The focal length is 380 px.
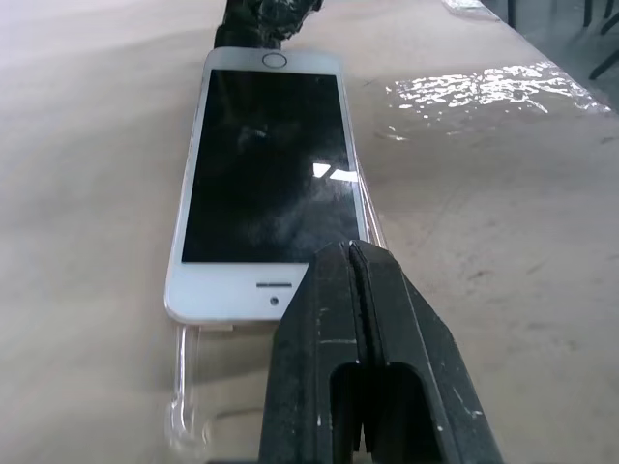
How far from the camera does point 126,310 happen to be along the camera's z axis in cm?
11.3

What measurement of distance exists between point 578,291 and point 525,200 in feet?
0.115

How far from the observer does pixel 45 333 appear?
4.31 inches

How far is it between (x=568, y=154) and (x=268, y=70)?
0.118 m

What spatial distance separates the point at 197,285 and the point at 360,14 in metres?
0.209

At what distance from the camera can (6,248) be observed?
0.132 m

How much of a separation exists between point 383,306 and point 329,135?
83 mm

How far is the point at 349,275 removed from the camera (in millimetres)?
80

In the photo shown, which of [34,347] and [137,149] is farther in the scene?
[137,149]

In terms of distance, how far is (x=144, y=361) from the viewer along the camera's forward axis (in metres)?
0.102

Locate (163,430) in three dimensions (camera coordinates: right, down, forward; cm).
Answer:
(-3.5, 4.8, 9.1)

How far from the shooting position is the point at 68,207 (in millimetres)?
144

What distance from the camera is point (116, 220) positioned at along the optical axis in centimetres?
13.7

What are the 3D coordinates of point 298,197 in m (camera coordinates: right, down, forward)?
(-0.004, -0.011, 0.121)

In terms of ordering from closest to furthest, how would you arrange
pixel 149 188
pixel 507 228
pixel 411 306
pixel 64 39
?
pixel 411 306, pixel 507 228, pixel 149 188, pixel 64 39

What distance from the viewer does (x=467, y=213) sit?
0.413ft

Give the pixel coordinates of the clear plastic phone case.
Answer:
(185, 388)

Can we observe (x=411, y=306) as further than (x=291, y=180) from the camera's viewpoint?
No
